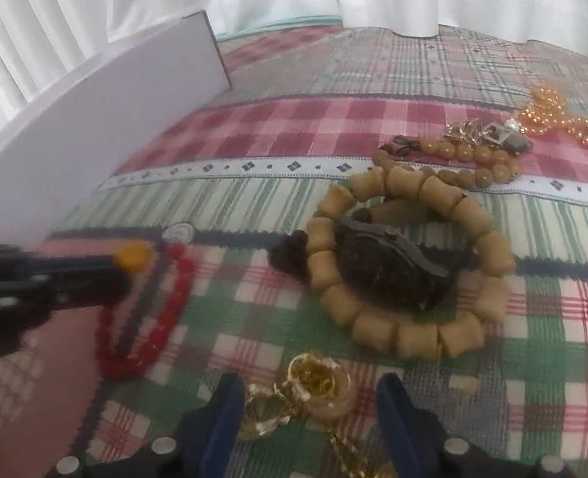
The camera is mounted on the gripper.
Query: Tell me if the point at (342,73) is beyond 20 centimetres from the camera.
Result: yes
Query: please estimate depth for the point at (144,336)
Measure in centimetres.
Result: 15.7
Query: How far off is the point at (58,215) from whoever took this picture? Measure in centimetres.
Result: 26.1
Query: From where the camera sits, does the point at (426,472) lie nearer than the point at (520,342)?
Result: yes
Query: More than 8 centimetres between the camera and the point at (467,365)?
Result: yes
